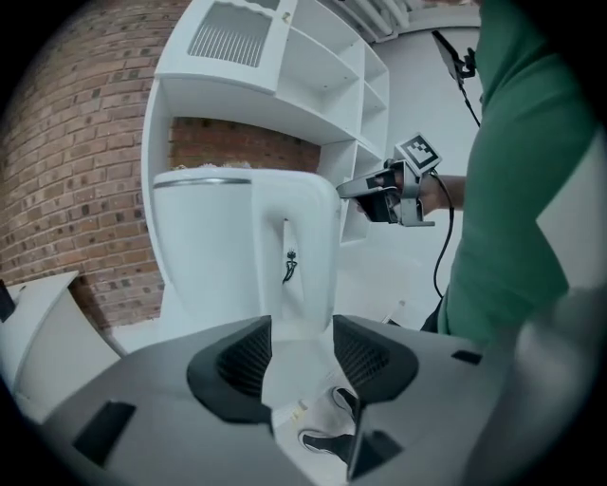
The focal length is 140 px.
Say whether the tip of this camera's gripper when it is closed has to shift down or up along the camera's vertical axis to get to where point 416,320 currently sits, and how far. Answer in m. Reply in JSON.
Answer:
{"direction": "down", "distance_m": 0.394}

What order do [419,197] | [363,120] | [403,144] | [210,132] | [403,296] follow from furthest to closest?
[363,120]
[403,296]
[210,132]
[419,197]
[403,144]

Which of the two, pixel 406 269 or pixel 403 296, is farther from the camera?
pixel 406 269

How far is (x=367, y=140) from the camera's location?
584mm

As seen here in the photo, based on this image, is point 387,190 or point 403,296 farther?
point 403,296

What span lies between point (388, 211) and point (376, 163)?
0.69 meters

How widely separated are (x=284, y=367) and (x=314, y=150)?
0.98m

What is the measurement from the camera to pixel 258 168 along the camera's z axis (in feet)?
2.09

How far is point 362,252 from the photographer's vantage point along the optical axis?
0.78m

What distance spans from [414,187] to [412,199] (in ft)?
0.07

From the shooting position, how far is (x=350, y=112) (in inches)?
20.00

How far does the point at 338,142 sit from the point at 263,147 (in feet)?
1.20

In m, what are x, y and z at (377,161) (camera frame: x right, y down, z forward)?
(0.439, -0.482, 0.728)

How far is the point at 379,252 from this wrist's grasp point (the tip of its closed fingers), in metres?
0.89

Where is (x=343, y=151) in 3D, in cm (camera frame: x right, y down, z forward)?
(19.2, -43.2, 59.4)

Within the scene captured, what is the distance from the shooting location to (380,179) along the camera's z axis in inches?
8.52

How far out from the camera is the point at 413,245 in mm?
748

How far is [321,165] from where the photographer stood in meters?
0.72

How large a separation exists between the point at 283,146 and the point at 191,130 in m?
0.44

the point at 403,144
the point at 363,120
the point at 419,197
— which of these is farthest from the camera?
the point at 363,120

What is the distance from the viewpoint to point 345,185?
0.820ft

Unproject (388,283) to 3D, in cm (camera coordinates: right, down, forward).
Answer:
(40.6, 19.2, 61.0)

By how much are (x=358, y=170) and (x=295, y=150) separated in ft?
1.36

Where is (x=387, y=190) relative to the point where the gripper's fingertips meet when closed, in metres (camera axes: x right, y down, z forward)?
(0.139, -0.145, 0.110)

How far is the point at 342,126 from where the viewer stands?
18.48 inches

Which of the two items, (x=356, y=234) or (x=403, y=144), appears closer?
(x=403, y=144)

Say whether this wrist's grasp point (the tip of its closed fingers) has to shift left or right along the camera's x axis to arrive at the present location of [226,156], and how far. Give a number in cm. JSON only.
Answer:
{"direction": "left", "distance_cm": 34.3}
